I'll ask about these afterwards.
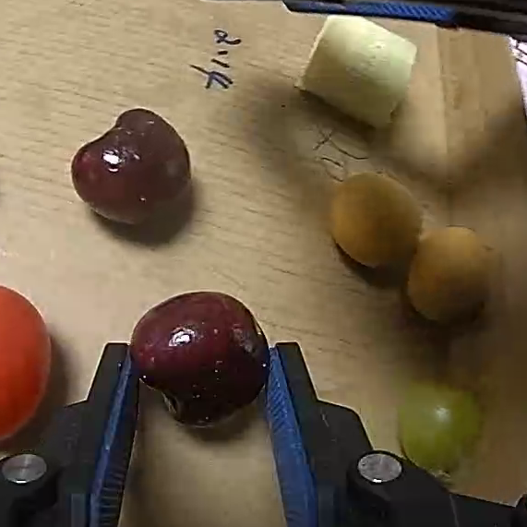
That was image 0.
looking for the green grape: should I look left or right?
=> Right.
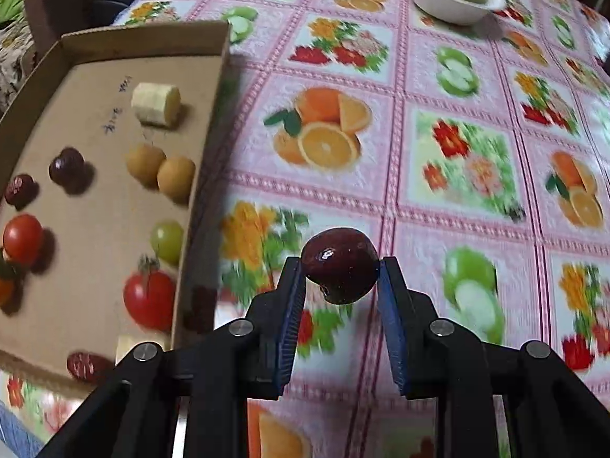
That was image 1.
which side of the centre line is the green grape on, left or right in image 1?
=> Left.
